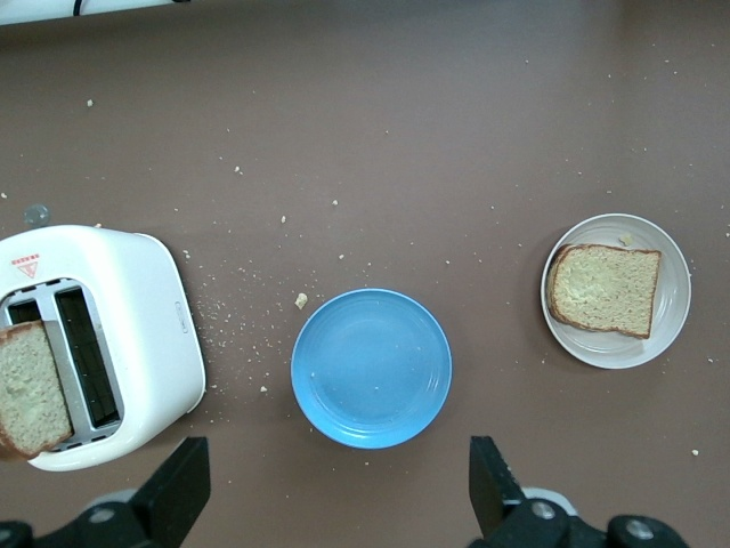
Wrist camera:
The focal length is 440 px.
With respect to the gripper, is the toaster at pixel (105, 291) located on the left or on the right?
Left

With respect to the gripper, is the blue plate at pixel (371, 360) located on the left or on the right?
Right

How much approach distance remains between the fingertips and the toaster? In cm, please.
23.3 centimeters

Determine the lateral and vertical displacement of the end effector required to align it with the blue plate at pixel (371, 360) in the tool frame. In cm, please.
Right: 1.3 centimeters, down: 7.5 centimeters

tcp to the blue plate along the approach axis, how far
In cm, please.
39.2 centimeters

